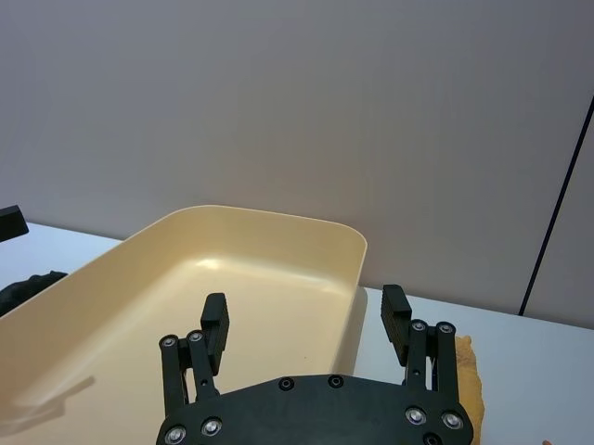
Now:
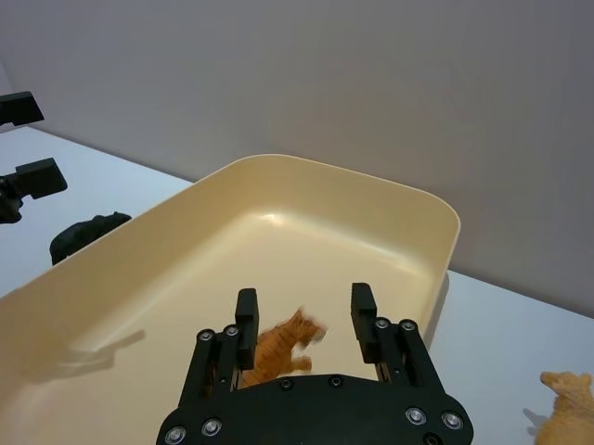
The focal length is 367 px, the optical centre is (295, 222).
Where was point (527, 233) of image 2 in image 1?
[418, 247]
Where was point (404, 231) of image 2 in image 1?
[324, 259]
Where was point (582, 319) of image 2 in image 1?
[468, 310]
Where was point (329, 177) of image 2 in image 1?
[257, 220]
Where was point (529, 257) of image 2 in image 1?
[423, 267]
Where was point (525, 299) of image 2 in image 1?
[427, 302]
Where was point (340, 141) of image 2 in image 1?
[262, 189]
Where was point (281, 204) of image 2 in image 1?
[215, 250]
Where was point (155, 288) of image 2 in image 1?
[100, 337]
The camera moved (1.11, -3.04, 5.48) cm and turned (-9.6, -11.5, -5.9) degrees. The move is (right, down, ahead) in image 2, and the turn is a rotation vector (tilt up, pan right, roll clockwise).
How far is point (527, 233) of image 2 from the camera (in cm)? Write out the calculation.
Match in image 1: (418, 247)
Lens distortion: small
Without the rotation = (418, 247) rotated by (9.6, 11.5, 5.9) degrees = (507, 202)
Shift in y = 202 - 233 = -31 px
Pixels from centre = 202 - 222 = -20 px
Depth = (focal length × move down - pixels from centre × move ahead) / shift = (367 × (-3.04) - (-20) × 5.48) / (-31) = (-1115.68 - (-109.6)) / (-31) = -1006.08 / (-31) = 32.5 cm
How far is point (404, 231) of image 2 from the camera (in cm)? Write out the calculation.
Match in image 1: (324, 259)
Lens distortion: small
Without the rotation = (324, 259) rotated by (9.6, 11.5, 5.9) degrees = (399, 204)
Shift in y = 204 - 231 = -27 px
Pixels from centre = 204 - 222 = -18 px
Depth = (focal length × move down - pixels from centre × move ahead) / shift = (367 × (-3.04) - (-18) × 5.48) / (-27) = (-1115.68 - (-98.64)) / (-27) = -1017.04 / (-27) = 37.7 cm
